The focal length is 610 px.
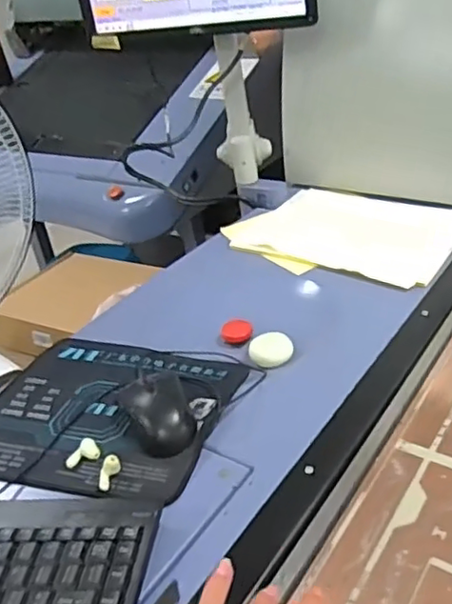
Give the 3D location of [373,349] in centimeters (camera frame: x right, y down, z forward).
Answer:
(16.7, 5.3, 67.3)

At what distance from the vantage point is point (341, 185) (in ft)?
3.463

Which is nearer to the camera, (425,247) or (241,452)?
(241,452)

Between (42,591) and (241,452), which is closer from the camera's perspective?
(42,591)

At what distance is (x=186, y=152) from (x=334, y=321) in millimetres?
1020

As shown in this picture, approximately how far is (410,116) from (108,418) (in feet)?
2.218

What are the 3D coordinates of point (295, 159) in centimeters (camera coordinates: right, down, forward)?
(12.6, -25.7, 107.5)

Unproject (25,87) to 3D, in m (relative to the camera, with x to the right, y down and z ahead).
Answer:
(-0.727, -0.785, 2.270)

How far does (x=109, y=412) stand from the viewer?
2.112 ft

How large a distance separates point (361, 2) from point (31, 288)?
84.6cm

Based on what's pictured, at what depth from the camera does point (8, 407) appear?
67.6 cm

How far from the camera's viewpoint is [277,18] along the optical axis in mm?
892

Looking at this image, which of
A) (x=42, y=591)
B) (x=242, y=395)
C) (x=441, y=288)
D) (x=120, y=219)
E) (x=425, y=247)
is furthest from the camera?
(x=120, y=219)

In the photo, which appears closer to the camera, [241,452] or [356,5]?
[241,452]

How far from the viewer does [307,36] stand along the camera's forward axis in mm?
987

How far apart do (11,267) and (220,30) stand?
518 mm

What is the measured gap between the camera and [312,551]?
47.0 cm

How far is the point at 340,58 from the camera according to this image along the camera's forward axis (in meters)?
0.985

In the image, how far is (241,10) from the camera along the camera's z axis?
89.7 centimetres

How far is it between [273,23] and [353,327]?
50.4cm

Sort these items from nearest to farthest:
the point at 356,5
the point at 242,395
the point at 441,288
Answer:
the point at 242,395 < the point at 441,288 < the point at 356,5

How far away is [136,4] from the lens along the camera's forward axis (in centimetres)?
93.9

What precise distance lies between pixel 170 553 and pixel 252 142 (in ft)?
2.420
